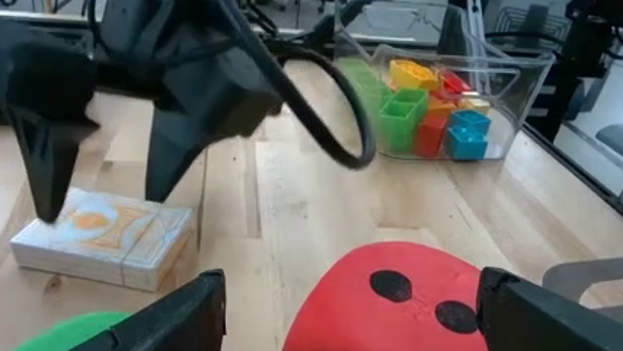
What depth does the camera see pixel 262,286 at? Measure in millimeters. 294 millimeters
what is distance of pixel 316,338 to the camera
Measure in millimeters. 168 millimeters
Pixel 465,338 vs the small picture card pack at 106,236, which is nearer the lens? pixel 465,338
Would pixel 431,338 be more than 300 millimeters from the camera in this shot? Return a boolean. false
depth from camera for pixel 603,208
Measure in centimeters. 42.1 centimeters
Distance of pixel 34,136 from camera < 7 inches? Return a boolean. false
